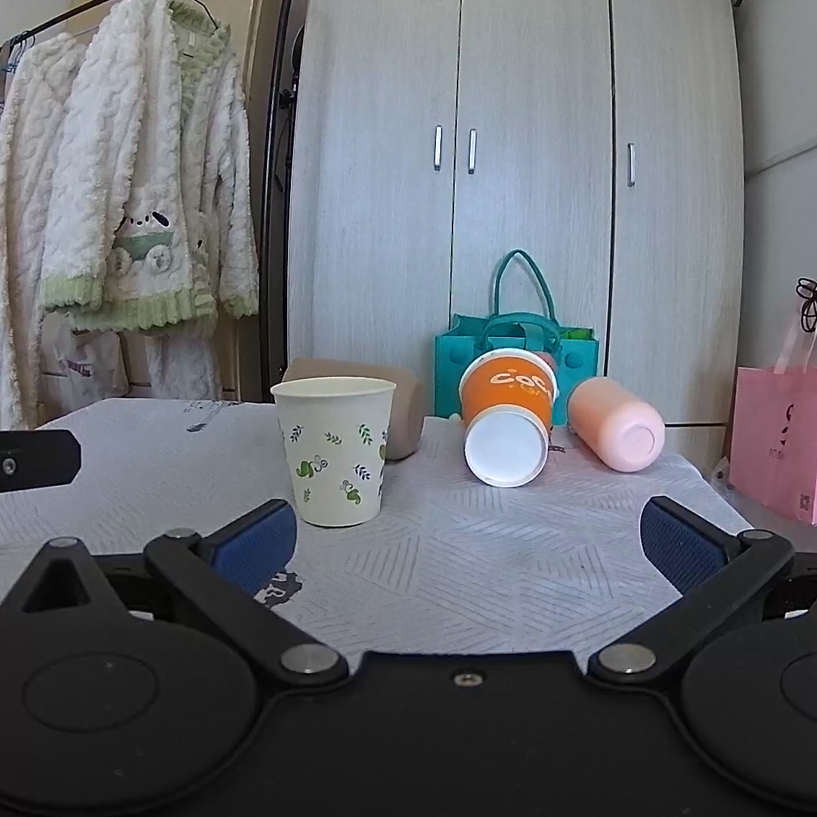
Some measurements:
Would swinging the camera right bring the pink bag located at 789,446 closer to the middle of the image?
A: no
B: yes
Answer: B
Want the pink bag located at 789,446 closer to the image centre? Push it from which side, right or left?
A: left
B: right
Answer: B
